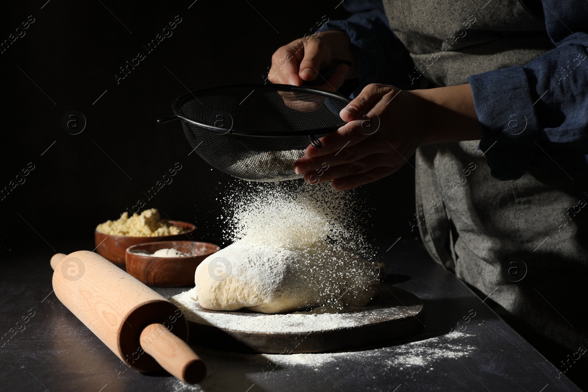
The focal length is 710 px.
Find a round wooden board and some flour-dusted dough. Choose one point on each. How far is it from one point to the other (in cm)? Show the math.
Round wooden board: pixel (310, 340), depth ≈ 74.9 cm
Flour-dusted dough: pixel (279, 280), depth ≈ 81.4 cm
Difference across the image ≈ 6.6 cm
Depth difference = 81.4 - 74.9 = 6.5 cm
Distance = √(difference across the image² + depth difference²) = √(6.6² + 6.5²) = 9.3 cm
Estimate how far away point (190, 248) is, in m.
1.044
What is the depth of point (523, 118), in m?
0.792
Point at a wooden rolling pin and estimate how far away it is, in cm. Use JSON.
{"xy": [126, 315], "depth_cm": 69.1}
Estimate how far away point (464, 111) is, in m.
0.812
